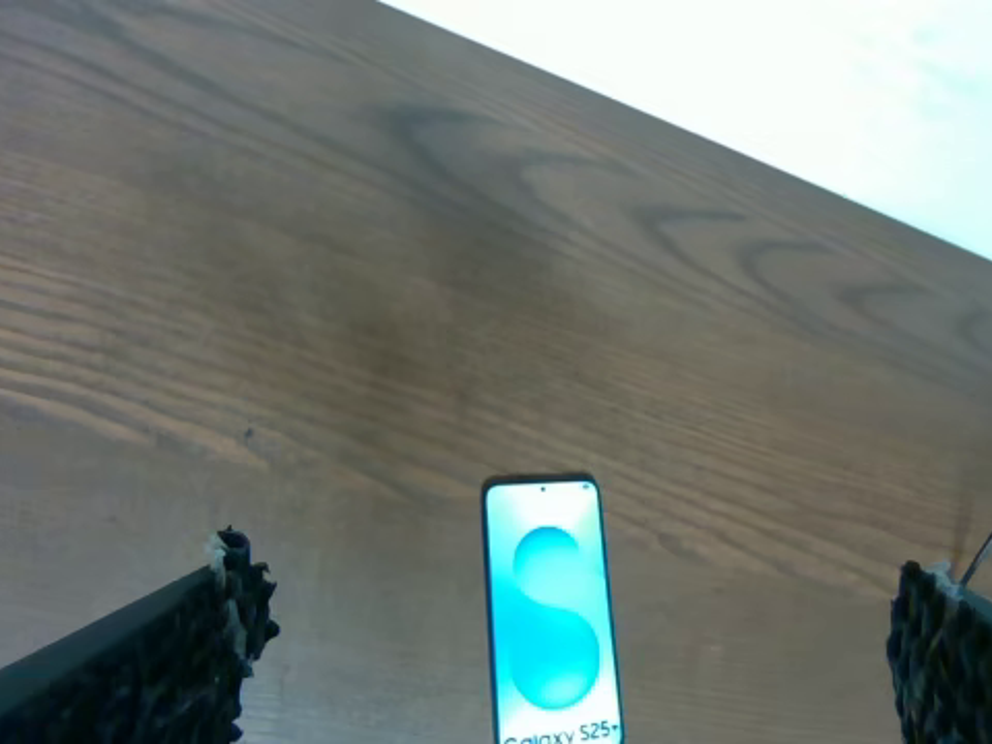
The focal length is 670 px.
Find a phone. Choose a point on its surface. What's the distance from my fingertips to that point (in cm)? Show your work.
Where the fingertips would meet: pixel (577, 609), depth ~ 9.5 cm
Phone: pixel (559, 705), depth ~ 38.0 cm
Forward = object depth - fingertip depth = 38.0 - 9.5 = 28.5 cm
Right of the fingertips ~ -1.3 cm
Down from the fingertips ~ 15.6 cm
Total distance = sqrt(forward**2 + right**2 + down**2) = sqrt(28.5**2 + (-1.3)**2 + 15.6**2) = 32.5 cm
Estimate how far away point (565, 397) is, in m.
0.450
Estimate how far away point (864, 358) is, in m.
0.564
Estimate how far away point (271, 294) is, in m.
0.400
